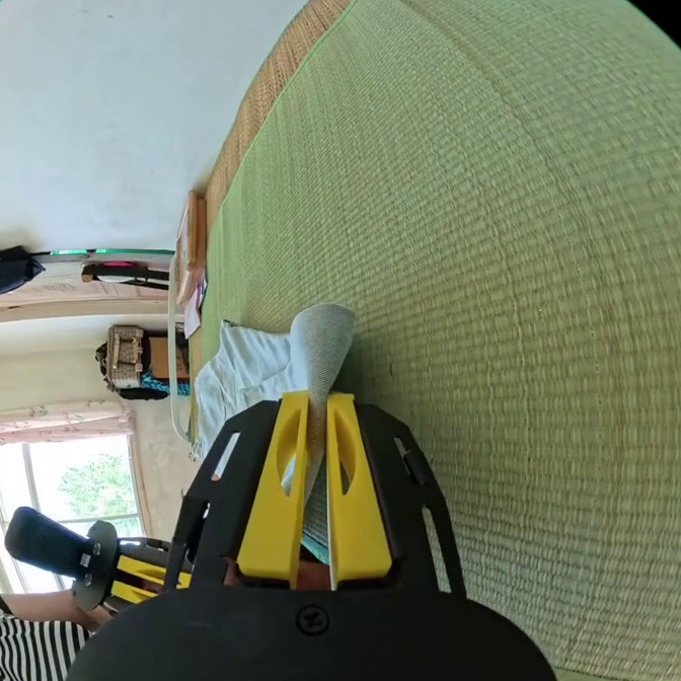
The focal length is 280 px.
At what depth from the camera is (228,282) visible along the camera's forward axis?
550mm

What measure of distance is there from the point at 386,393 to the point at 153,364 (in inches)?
89.29

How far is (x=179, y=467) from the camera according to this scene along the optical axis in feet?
7.47

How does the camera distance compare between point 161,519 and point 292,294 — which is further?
point 161,519

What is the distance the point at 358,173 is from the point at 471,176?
0.367ft

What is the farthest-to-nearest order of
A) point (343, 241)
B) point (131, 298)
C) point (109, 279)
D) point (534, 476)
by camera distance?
1. point (131, 298)
2. point (109, 279)
3. point (343, 241)
4. point (534, 476)

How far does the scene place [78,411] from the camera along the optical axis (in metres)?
1.80

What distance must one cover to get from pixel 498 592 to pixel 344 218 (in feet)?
0.93

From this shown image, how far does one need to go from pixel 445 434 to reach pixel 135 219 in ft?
3.95

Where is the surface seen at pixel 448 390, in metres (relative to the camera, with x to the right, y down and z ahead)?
(0.060, 0.026, 0.149)

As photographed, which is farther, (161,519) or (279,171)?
(161,519)

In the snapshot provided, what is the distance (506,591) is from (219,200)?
841 millimetres

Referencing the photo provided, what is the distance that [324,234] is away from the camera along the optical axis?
26.5 cm

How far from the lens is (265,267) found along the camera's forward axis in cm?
38.7

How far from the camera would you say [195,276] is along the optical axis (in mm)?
776

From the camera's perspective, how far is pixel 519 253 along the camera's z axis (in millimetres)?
122

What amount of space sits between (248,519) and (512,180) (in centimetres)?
18.3

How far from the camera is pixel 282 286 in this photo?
0.34 m

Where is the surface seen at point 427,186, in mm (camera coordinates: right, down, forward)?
(56, -100, 169)

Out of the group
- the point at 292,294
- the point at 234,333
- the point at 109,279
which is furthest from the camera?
the point at 109,279

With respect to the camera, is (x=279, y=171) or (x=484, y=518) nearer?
(x=484, y=518)

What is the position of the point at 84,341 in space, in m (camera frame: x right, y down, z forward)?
(-2.181, -0.119, 1.837)

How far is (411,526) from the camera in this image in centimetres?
6.1
